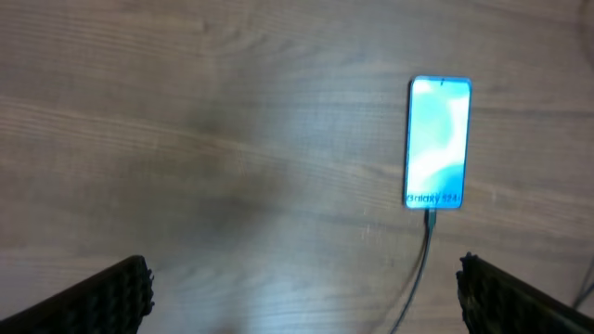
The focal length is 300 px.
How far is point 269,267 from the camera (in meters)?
0.371

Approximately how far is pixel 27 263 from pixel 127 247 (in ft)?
0.371

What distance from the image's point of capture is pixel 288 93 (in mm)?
350

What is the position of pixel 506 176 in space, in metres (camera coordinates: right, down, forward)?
(0.269, 0.012, 0.386)

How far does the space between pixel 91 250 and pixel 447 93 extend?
459mm

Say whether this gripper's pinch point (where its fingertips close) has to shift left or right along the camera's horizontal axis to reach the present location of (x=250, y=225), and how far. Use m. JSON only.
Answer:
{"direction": "left", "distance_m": 0.056}

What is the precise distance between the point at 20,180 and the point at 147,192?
0.449 ft

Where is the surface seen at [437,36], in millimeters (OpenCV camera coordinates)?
(167, -157, 358)

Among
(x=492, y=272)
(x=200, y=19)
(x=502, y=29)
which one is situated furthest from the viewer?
(x=502, y=29)

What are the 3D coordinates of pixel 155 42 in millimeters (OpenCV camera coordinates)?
(-157, -138, 330)

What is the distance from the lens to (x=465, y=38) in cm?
36.2

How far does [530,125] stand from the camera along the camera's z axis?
1.251 feet

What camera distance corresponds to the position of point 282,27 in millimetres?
341

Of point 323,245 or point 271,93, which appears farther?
point 323,245

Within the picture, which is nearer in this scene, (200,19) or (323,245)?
(200,19)

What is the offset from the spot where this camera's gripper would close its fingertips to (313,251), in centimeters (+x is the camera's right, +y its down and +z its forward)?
(2.0, 7.1, 27.9)

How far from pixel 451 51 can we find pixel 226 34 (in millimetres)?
266

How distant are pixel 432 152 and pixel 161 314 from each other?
1.264 feet

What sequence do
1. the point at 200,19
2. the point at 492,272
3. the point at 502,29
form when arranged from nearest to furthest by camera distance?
1. the point at 492,272
2. the point at 200,19
3. the point at 502,29

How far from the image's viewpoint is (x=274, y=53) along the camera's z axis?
1.127 ft

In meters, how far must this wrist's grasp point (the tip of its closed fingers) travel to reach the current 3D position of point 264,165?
0.266

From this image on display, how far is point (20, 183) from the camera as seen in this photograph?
1.097 feet

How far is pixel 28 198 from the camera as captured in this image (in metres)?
0.337

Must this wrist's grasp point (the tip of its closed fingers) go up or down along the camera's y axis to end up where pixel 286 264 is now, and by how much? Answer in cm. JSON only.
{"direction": "down", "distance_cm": 8.7}

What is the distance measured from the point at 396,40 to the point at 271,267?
31.2 cm

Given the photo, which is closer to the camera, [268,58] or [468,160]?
[268,58]

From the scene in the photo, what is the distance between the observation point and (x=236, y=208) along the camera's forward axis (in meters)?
0.359
